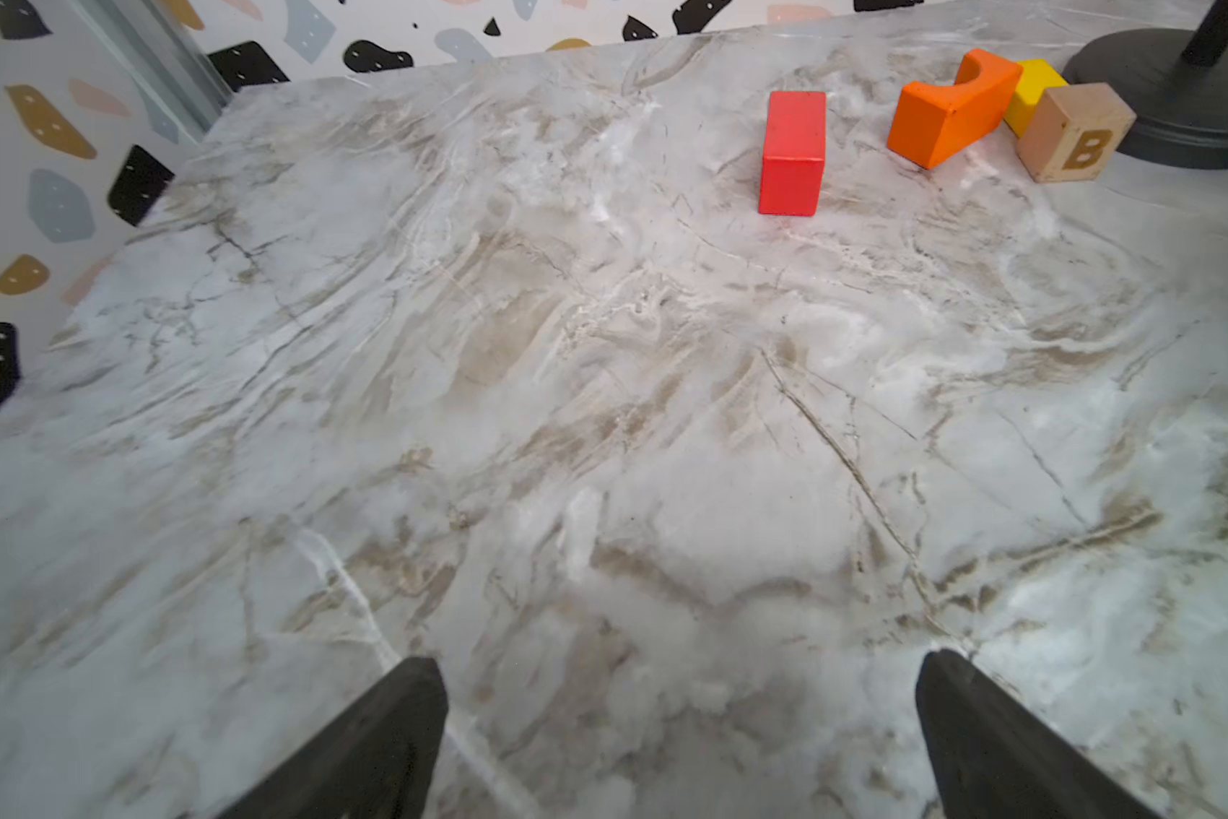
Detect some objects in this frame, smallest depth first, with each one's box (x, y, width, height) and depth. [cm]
1. red rectangular block: [759, 92, 68, 124]; 21.8 cm
2. wooden letter block: [1016, 83, 120, 100]; 22.3 cm
3. orange arch block: [887, 49, 135, 120]; 24.0 cm
4. yellow block: [1004, 59, 64, 77]; 26.6 cm

